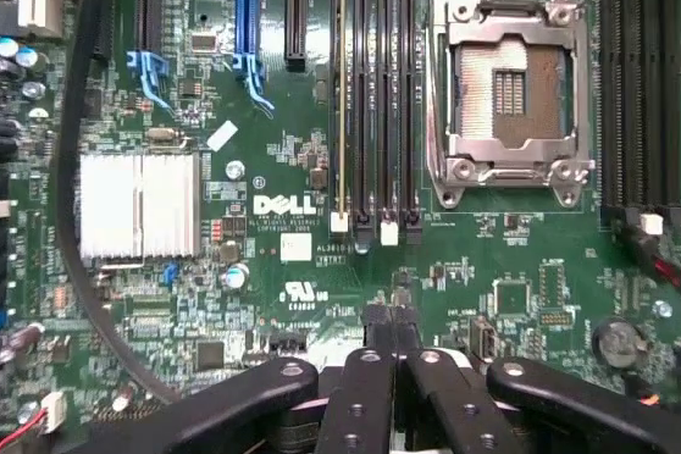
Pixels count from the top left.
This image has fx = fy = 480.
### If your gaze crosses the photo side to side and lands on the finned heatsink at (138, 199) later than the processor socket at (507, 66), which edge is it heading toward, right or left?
left

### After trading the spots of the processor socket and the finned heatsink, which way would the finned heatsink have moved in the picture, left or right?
right

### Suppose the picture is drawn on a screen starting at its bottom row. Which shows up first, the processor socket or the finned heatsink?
the finned heatsink

